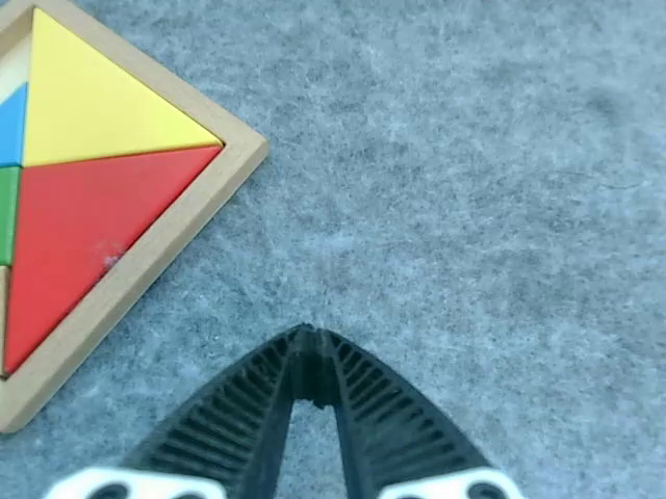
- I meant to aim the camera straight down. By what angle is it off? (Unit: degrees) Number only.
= 17
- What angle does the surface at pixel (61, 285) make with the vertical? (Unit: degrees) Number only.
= 89
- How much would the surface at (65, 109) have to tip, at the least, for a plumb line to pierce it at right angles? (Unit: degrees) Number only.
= 1
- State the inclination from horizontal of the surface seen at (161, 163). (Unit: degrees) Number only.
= 1
